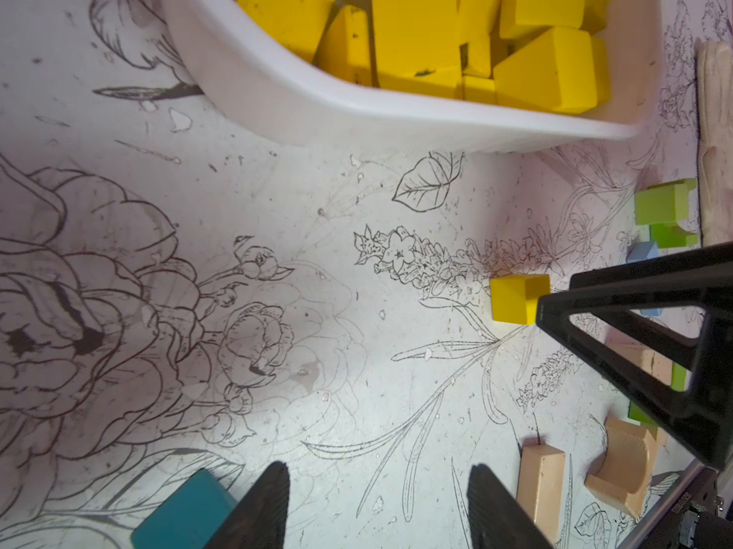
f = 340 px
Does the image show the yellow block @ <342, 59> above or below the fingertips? above
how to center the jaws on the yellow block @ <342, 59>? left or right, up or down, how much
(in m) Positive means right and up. (-0.014, 0.104)
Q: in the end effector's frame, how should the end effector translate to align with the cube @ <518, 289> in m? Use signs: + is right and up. (0.079, 0.003)
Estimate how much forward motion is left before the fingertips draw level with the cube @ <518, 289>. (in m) 0.111
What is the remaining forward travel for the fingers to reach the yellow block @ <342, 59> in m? 0.083
